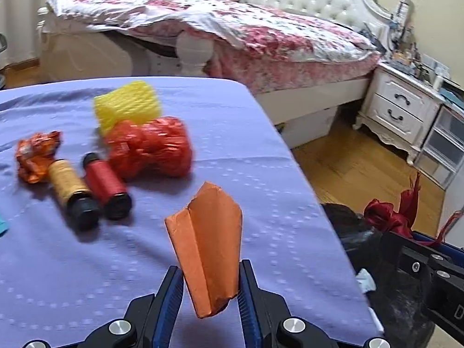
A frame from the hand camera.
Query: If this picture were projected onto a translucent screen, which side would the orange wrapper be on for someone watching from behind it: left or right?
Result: Right
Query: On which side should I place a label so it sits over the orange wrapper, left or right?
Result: Left
